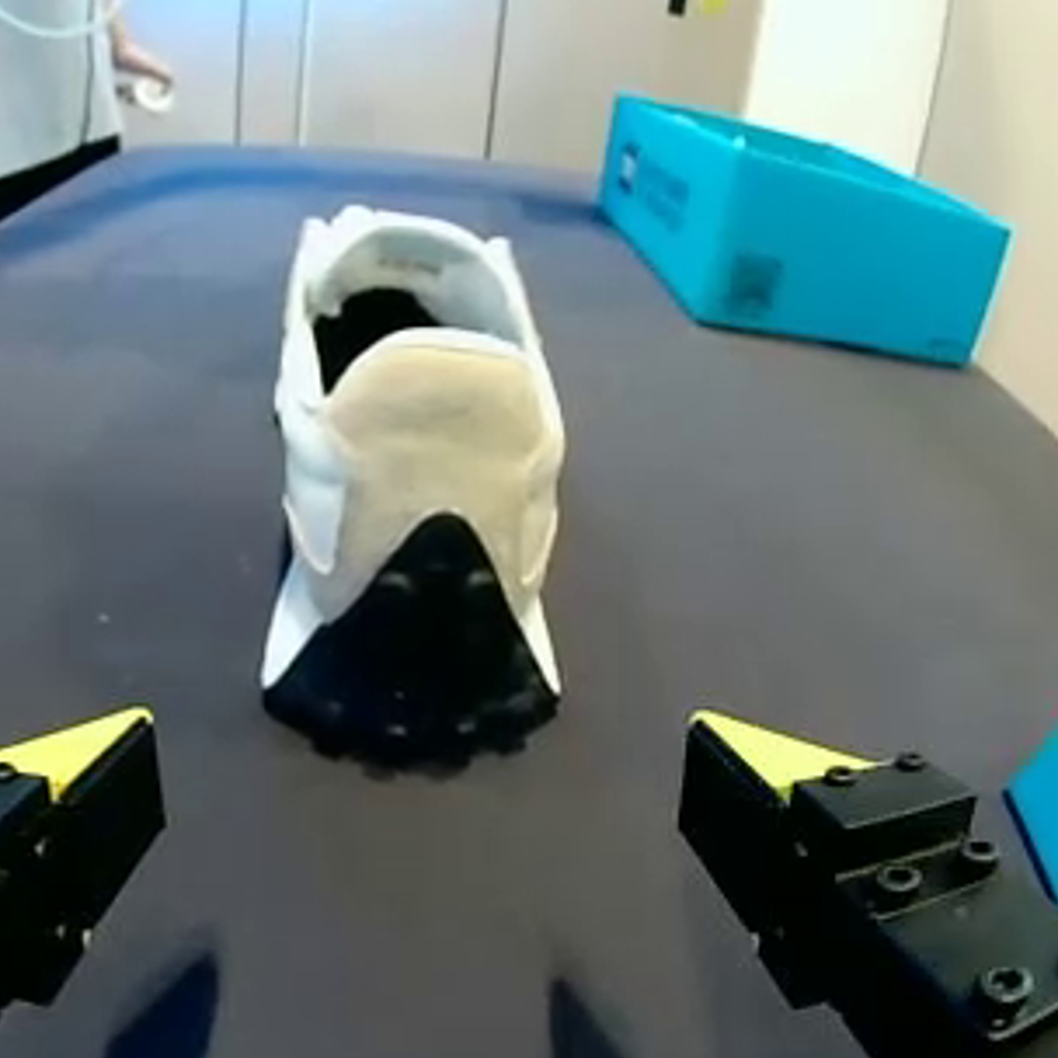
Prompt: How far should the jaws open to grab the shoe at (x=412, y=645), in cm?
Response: ~7.0 centimetres

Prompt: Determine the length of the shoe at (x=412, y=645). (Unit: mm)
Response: ~170 millimetres

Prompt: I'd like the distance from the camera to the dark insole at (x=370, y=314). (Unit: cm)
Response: ~24.9 centimetres

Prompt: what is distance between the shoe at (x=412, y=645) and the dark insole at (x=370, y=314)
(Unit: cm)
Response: ~12.0 centimetres

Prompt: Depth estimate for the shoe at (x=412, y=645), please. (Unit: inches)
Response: ~7.1 inches

